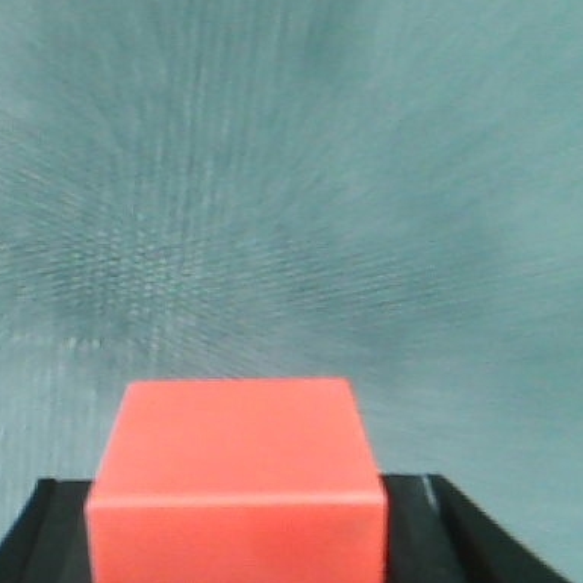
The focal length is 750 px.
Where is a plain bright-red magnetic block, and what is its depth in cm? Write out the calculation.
Location: (236, 505)
Endpoints: (91, 545), (385, 545)
Span in the image = 385 - 91 = 294 px
True span ~ 3.2 cm
Depth = focal length * true span / span in the image = 750 * 3.2 / 294 = 8.2 cm
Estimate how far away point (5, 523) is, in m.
0.171
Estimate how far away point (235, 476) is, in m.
0.088
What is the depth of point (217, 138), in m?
0.146
